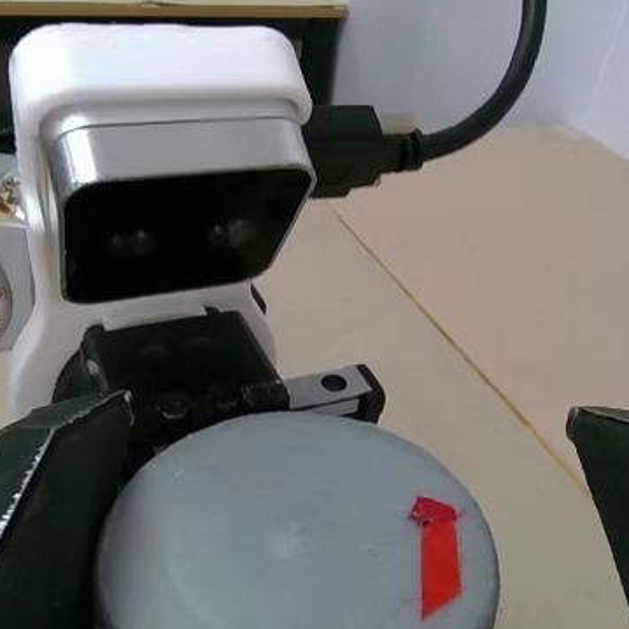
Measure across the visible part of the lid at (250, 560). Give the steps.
Physical size ≈ 4.5 cm
Opposite edges: (103, 536), (497, 601)
Apparent size = √((497 - 103)² + (601 - 536)²) = 399 px
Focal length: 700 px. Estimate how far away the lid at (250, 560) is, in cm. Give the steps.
Distance = focal length × physical size / apparent size = 700 × 4.5 / 399 = 7.9 cm
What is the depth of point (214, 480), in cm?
9.1
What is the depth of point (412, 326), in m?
0.489
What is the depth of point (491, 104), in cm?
14.1
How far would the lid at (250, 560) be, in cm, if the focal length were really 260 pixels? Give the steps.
Distance = focal length × physical size / apparent size = 260 × 4.5 / 399 = 2.9 cm
